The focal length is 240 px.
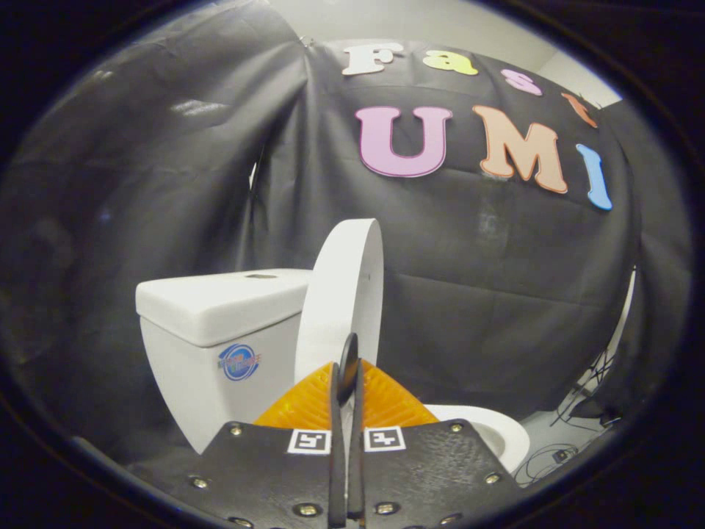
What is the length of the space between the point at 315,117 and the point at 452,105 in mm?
508

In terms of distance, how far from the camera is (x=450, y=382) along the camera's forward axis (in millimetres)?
616

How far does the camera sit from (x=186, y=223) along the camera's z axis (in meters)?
0.433

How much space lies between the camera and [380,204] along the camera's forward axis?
0.696 metres

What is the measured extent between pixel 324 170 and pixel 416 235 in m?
0.380

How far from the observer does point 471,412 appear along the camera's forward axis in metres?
0.367

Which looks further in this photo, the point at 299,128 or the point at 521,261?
the point at 299,128

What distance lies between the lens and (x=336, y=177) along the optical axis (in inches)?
28.69

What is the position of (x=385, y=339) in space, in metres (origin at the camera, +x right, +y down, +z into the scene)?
(0.099, 0.250, 0.671)

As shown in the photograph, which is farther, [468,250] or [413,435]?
[468,250]

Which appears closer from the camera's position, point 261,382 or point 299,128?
point 261,382

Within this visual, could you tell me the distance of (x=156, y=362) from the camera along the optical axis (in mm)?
173

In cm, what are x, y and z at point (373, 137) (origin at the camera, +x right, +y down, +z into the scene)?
(7.3, -49.8, 71.2)

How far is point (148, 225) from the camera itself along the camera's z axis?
0.356 metres

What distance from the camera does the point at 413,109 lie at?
2.197 ft

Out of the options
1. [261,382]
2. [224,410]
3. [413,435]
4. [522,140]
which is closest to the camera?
[413,435]

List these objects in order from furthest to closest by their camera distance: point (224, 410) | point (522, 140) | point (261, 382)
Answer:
point (522, 140) → point (261, 382) → point (224, 410)

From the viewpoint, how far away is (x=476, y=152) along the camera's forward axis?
61.3cm

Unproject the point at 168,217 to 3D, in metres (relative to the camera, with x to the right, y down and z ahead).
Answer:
(-0.389, -0.120, 0.394)

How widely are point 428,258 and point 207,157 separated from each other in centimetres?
66.0

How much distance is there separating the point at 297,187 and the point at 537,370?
1.034 metres

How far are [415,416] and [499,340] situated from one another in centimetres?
67.1

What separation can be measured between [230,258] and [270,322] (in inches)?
16.83
